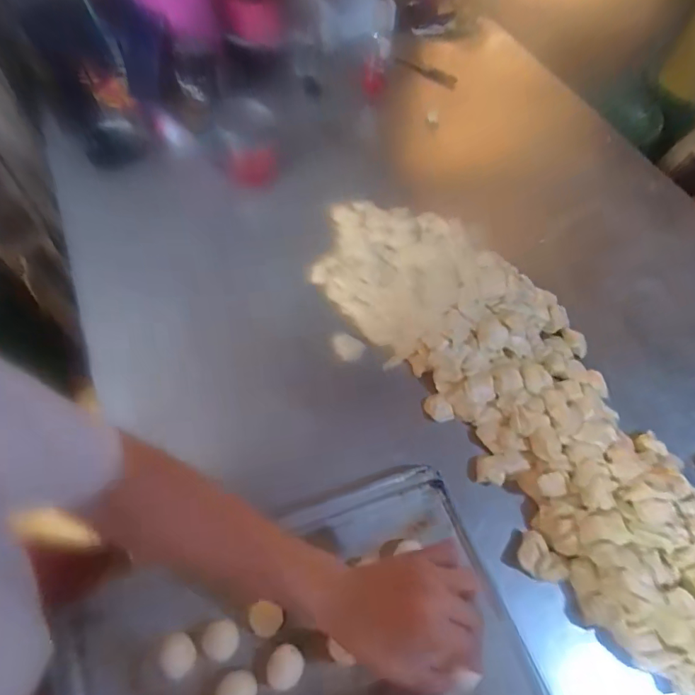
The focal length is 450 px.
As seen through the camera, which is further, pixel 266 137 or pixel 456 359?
pixel 266 137

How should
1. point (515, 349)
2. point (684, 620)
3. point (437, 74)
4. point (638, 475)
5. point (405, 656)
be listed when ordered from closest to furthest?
point (405, 656) < point (684, 620) < point (638, 475) < point (515, 349) < point (437, 74)

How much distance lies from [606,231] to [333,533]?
28.58 inches

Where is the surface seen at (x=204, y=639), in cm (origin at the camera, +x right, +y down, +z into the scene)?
(-15.1, 30.9, 47.3)

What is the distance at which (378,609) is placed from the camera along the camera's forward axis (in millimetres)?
376

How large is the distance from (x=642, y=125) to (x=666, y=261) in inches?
37.30

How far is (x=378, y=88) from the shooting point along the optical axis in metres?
1.07

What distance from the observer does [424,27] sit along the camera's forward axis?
1150 mm

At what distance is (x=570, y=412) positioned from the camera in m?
0.63

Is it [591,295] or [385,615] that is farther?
[591,295]

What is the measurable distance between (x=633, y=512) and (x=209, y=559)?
1.606 feet

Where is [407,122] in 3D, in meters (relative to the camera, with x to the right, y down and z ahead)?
(0.159, -0.599, 1.188)

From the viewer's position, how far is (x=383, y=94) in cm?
108.2

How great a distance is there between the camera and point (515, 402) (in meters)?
0.64

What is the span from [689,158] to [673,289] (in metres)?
0.98

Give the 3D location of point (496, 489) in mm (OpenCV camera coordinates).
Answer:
(205, 196, 617)

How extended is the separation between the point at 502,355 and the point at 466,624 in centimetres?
39.4

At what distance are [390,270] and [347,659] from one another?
0.53m

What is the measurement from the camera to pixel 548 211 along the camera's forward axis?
805mm

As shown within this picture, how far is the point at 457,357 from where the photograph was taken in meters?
0.64

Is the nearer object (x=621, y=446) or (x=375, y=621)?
(x=375, y=621)

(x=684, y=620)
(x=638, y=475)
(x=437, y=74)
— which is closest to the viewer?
(x=684, y=620)

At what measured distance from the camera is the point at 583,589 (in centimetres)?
54.1
